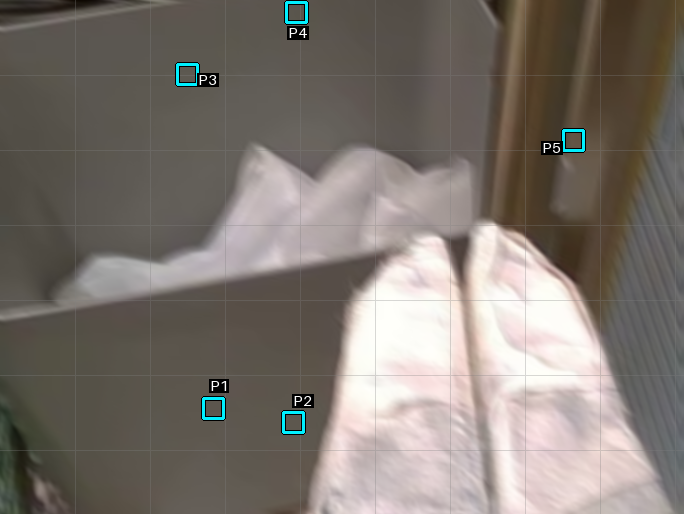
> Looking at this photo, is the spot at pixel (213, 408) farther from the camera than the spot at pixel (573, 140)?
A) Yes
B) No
A
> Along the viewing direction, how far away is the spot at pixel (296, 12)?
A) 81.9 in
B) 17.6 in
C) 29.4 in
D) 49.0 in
C
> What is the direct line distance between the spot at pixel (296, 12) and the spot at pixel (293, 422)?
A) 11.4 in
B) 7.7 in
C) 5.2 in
A
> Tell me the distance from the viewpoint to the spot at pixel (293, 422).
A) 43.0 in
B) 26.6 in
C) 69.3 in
B
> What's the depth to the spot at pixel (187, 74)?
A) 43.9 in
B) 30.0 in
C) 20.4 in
B
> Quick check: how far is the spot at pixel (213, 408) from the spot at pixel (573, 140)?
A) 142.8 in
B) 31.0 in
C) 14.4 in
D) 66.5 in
C
